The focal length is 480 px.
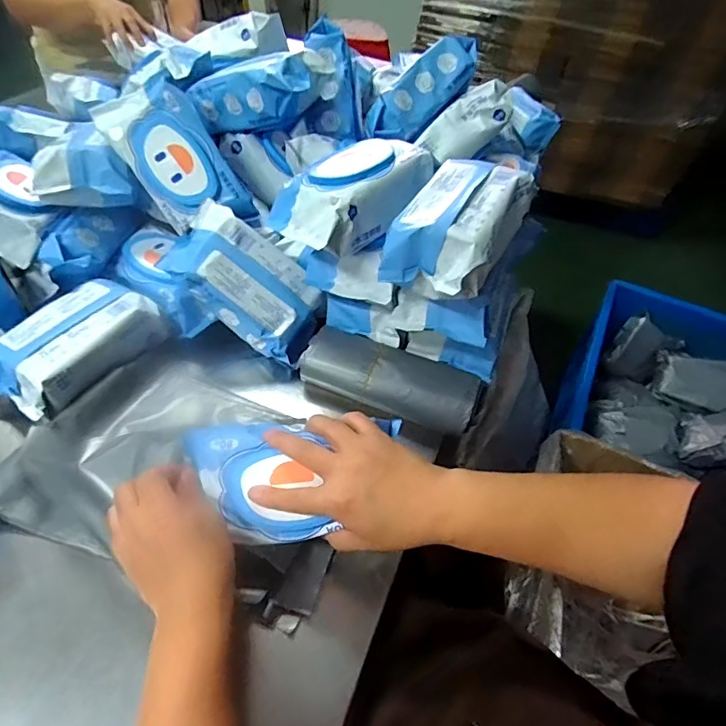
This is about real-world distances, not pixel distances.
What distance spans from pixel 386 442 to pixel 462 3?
1788 millimetres

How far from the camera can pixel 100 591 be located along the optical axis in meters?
0.424

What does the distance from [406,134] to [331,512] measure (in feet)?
1.661

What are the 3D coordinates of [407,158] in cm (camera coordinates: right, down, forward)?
(4.9, -22.5, 52.2)

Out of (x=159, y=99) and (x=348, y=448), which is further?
(x=159, y=99)

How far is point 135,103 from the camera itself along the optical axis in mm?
571

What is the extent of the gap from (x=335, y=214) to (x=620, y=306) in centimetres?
90.9

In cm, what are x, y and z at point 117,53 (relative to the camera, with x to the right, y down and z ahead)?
(-52.2, -65.8, 101.3)

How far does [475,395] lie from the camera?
0.527 m

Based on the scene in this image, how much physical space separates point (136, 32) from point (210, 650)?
1.174 meters

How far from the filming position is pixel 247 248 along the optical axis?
55.9cm

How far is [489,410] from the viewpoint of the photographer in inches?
33.58

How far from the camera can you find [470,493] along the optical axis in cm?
35.8

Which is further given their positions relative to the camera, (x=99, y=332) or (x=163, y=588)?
(x=99, y=332)

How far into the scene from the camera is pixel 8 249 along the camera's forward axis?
0.551 meters

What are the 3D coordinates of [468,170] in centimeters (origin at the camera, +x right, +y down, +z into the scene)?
(11.4, -20.8, 51.4)

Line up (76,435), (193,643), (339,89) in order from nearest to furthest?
1. (193,643)
2. (76,435)
3. (339,89)

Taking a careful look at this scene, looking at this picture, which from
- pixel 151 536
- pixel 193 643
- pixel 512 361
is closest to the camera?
pixel 193 643

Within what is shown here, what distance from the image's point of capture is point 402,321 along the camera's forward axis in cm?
54.3

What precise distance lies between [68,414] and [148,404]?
0.258 feet

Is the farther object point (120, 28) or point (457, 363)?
point (120, 28)

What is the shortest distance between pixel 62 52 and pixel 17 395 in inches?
43.16

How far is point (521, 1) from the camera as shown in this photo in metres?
1.580
